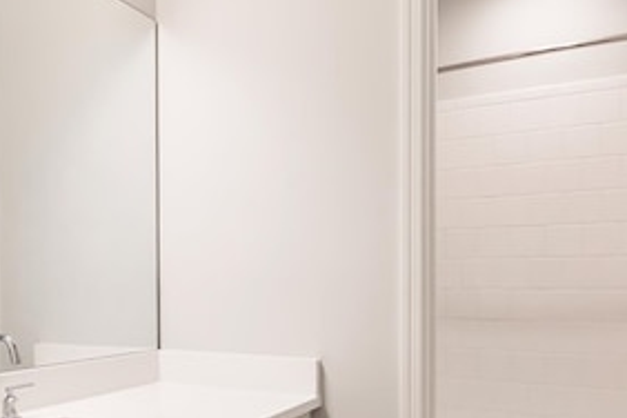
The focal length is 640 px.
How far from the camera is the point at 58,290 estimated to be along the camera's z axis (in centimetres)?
164

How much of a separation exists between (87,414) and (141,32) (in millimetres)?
1198

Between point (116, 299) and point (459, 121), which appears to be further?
point (459, 121)

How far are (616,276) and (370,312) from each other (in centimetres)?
179

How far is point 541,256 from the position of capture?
317 centimetres

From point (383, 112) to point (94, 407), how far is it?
3.45ft

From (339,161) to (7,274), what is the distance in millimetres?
908

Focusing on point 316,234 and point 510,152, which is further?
point 510,152

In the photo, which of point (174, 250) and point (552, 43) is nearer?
point (174, 250)

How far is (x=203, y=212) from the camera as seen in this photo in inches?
75.2

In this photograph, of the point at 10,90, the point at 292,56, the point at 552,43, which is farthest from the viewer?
the point at 552,43

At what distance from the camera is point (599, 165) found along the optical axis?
10.3ft

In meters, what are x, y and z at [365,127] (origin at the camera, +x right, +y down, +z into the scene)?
(0.12, -0.20, 1.75)

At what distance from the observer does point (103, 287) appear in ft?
5.82

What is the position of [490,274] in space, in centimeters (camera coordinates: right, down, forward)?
(82, 33, 325)

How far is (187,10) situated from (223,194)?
596 mm

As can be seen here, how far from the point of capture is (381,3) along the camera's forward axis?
1.77m

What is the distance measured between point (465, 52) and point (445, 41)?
119mm

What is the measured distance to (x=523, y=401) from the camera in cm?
311

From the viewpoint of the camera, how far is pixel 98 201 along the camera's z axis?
182cm

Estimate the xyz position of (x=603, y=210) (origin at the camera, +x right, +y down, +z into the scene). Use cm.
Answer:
(124, 3, 311)

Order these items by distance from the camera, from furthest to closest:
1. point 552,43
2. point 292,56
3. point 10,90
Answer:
1. point 552,43
2. point 292,56
3. point 10,90

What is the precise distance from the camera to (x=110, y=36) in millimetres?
1900
